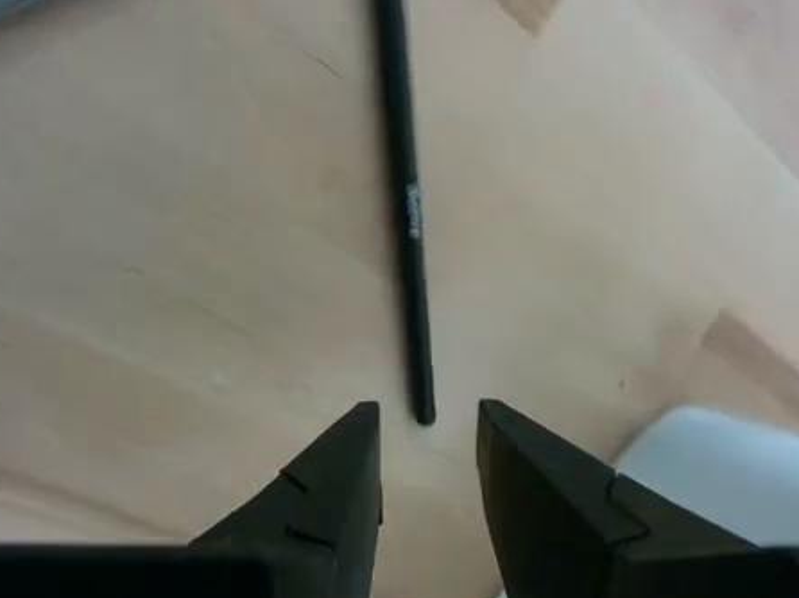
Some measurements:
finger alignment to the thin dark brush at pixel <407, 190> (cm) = 0.4 to the left, 3.8 up
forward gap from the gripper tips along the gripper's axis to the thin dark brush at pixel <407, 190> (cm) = 3.7
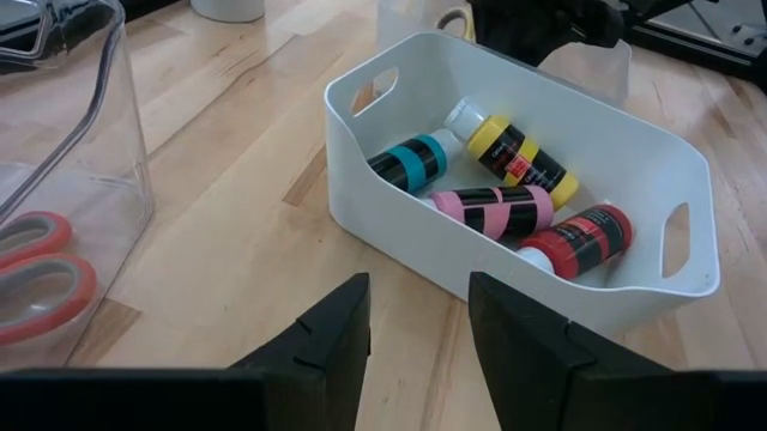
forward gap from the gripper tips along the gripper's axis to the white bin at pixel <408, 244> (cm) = 9.7
